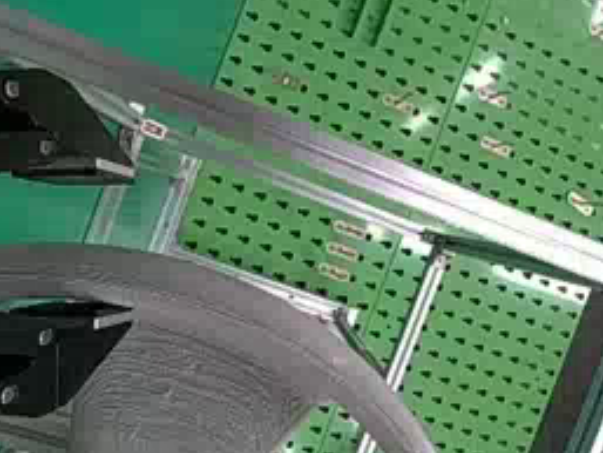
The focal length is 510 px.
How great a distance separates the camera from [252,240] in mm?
1105

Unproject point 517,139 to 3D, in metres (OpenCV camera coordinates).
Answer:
(0.507, -0.204, 1.159)

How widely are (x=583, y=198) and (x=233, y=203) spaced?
829 mm

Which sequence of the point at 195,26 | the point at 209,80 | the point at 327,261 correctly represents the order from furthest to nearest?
the point at 327,261 → the point at 209,80 → the point at 195,26

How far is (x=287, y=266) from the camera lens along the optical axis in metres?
1.112

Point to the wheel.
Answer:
(193,400)

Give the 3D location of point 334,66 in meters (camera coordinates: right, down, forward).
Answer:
(0.074, -0.349, 1.114)

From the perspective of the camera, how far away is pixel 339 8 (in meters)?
1.115

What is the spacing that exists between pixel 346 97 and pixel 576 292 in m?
0.724

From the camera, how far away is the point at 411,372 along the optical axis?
1.143 meters

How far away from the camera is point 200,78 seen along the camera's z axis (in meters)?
0.941

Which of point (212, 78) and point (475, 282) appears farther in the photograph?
point (475, 282)

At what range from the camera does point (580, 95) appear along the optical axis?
1.173 meters

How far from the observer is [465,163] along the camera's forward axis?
3.762 ft

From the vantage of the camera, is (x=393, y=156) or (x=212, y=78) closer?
(x=212, y=78)

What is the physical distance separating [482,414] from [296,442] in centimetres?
44.3

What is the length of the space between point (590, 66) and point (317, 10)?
66.5 centimetres

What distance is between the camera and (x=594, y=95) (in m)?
1.177
